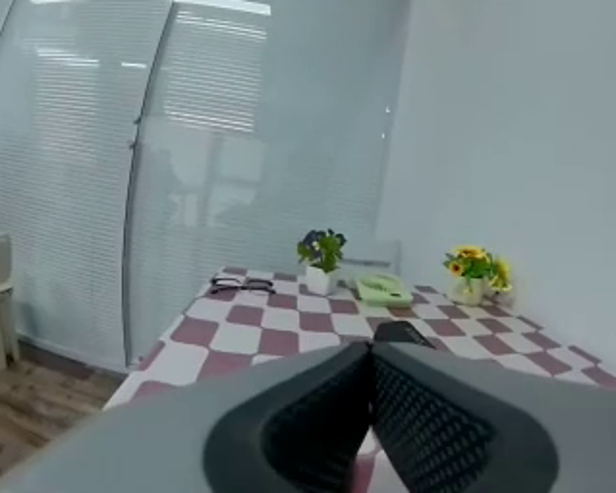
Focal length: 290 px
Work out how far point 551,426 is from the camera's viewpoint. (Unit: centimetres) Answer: About 4.6cm.
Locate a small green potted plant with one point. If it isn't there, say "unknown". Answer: 321,254
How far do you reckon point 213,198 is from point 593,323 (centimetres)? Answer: Roughly 130.8cm in a straight line.
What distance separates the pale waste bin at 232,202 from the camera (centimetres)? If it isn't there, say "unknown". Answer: unknown
